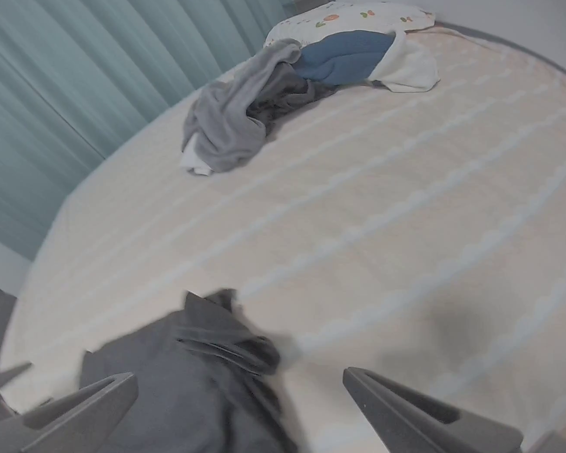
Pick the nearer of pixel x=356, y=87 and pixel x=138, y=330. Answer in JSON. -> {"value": "pixel x=138, y=330"}
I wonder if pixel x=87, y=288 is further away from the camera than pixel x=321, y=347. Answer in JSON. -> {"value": true}
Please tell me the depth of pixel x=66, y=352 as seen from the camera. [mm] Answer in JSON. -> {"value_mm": 253}
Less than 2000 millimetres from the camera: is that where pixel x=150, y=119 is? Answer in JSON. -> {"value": true}
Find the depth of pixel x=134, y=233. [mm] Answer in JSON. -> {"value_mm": 384}
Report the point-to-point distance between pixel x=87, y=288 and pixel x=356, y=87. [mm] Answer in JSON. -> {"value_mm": 684}
